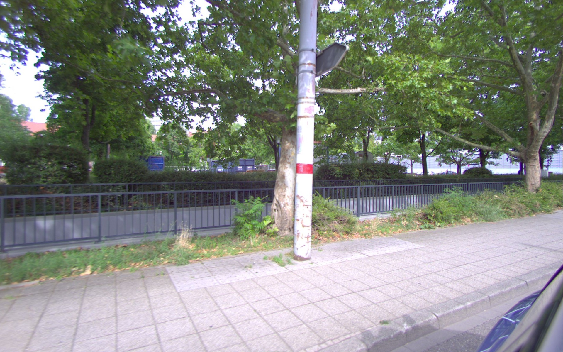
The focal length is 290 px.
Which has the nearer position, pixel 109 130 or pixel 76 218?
pixel 76 218

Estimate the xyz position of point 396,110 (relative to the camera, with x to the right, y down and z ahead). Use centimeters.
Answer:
(539, -274, 1326)

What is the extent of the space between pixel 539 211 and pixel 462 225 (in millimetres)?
5117

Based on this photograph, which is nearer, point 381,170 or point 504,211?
point 504,211

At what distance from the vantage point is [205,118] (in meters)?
14.1

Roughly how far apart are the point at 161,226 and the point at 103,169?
2792mm

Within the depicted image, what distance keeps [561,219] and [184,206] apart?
12369 millimetres

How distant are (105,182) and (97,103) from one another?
559 centimetres

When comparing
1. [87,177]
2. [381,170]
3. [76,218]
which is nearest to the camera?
[76,218]

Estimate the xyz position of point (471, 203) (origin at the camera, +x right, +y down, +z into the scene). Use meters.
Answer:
(5.60, 0.87, 8.41)

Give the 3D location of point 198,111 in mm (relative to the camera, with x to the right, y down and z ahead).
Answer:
(-3221, -2365, 11749)

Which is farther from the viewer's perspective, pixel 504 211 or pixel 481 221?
pixel 504 211

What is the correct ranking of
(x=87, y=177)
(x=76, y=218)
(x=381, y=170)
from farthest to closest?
(x=381, y=170)
(x=87, y=177)
(x=76, y=218)

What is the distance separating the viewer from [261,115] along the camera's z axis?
6.59 metres

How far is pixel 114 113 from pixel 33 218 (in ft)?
29.2

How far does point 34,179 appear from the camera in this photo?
9.36 metres

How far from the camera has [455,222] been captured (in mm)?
7578

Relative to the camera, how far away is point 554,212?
32.7 ft

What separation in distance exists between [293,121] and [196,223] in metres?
21.0

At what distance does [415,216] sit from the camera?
7979mm

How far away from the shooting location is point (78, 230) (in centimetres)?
883

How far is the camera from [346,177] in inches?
634

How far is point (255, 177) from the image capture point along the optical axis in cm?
1276
